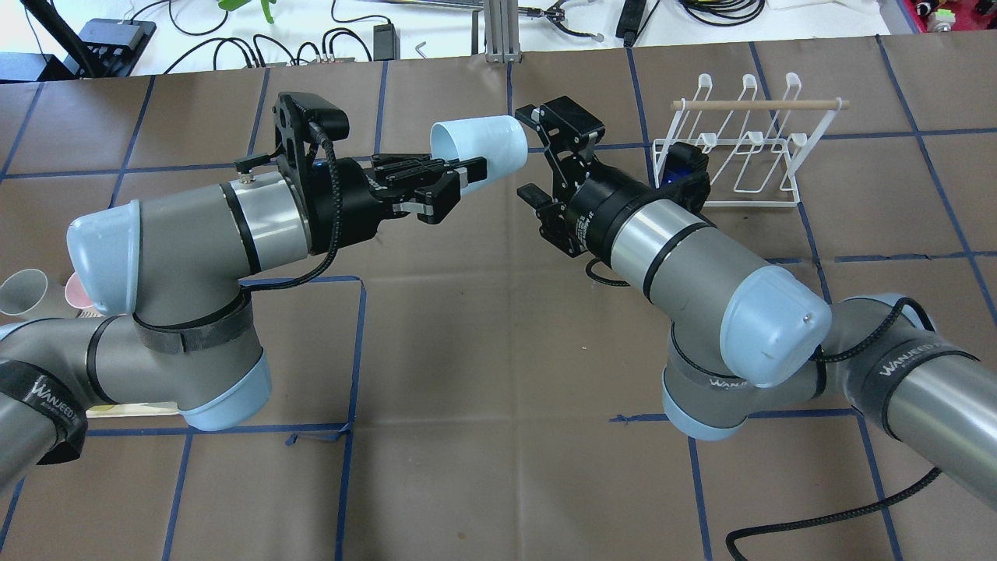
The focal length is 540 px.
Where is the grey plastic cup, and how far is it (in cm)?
(23, 291), 86.2 cm
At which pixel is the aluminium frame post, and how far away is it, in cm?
(502, 45), 103.2 cm
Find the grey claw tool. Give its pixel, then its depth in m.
(555, 13), 1.220 m
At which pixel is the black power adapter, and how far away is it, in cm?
(386, 40), 121.0 cm
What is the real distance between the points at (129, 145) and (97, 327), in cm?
77.4
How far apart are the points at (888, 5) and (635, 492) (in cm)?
119.1
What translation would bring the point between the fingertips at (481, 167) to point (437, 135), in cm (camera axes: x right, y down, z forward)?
-4.8, -4.0, 3.1
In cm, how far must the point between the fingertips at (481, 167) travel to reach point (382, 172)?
10.3
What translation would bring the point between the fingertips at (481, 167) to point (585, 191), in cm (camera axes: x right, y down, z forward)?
9.1, 3.7, -8.1
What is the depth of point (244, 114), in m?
1.045
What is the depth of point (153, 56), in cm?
123.9
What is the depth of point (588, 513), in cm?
72.8
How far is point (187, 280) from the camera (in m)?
0.393
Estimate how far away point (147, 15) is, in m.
1.305
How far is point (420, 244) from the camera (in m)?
0.914
